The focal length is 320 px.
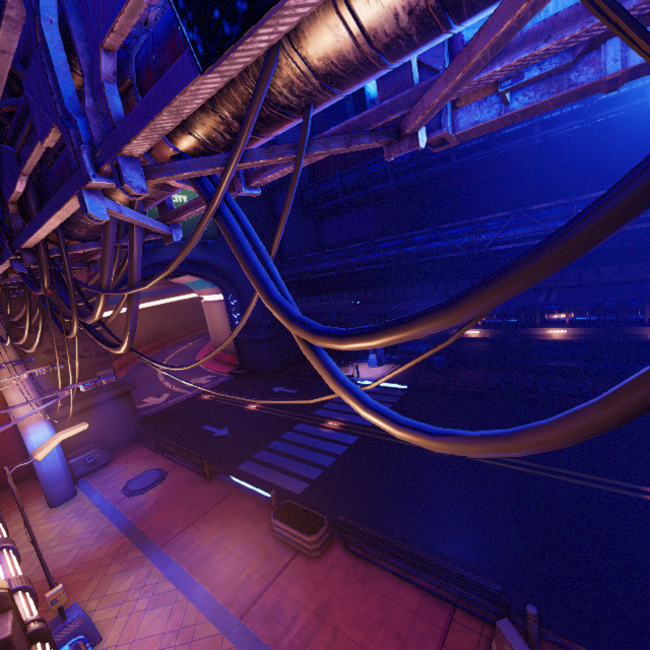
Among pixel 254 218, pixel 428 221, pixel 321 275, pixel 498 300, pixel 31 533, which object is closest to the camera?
pixel 498 300

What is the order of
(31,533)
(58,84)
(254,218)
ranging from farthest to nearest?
(254,218) > (31,533) > (58,84)

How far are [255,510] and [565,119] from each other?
28.4 m

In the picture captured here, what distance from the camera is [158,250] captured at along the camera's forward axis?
24250mm

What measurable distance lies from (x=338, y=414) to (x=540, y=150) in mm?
36262

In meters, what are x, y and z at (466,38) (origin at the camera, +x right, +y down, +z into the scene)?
(1.43, -2.90, 3.28)

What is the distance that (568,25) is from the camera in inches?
92.8

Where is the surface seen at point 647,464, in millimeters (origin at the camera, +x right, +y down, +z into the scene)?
(12449, 5391, 12547)

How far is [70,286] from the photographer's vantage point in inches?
258

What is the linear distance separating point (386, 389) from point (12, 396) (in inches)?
846

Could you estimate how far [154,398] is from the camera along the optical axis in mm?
31234

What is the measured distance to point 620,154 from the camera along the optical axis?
106 ft

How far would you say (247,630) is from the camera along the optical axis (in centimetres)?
899

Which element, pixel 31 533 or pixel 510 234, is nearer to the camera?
pixel 31 533

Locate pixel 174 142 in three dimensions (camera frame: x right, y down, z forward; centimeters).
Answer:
(-166, -201, 359)

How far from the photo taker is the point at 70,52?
13.4 feet

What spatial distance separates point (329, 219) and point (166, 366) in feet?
94.9

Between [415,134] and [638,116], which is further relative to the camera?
[638,116]

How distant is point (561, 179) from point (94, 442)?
46.3 metres

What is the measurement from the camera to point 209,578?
35.5 ft

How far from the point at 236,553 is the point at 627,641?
36.1 feet

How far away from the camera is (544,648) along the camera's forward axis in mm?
7492

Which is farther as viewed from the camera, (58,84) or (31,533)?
(31,533)
